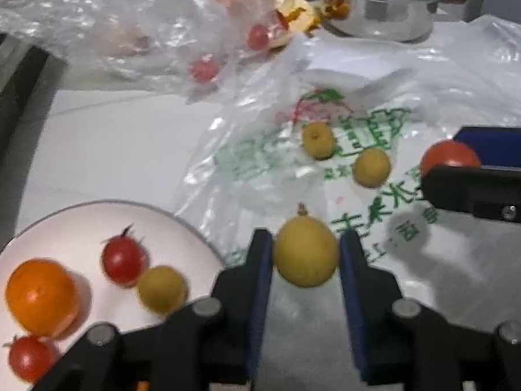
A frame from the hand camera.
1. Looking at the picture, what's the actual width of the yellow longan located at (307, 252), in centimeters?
2.3cm
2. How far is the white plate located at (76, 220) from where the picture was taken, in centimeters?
18.0cm
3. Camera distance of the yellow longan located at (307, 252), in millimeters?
108mm
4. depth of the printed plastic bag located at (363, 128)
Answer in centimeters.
28.8cm
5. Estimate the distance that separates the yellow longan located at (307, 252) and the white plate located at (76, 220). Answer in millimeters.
157mm
